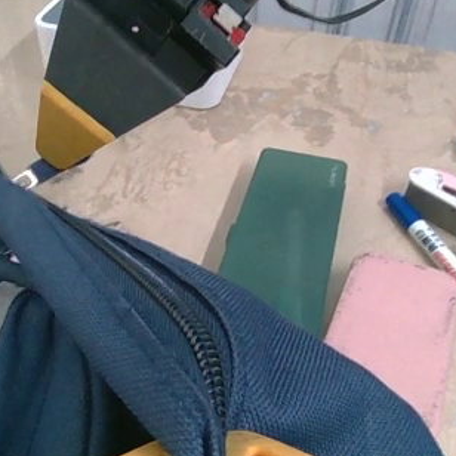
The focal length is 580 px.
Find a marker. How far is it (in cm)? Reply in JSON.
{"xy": [407, 215], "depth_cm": 42.6}
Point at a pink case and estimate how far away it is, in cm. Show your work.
Location: (394, 317)
Edge pixels: (329, 327), (451, 353)
Size in the image = √((451 - 329)² + (353 - 327)²) = 125 px
Actual size ≈ 6.8 cm
Depth = focal length · actual size / size in the image = 580 · 6.8 / 125 = 31.6 cm
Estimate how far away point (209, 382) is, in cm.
8.8
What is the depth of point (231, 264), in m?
0.373
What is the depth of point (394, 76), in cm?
59.3
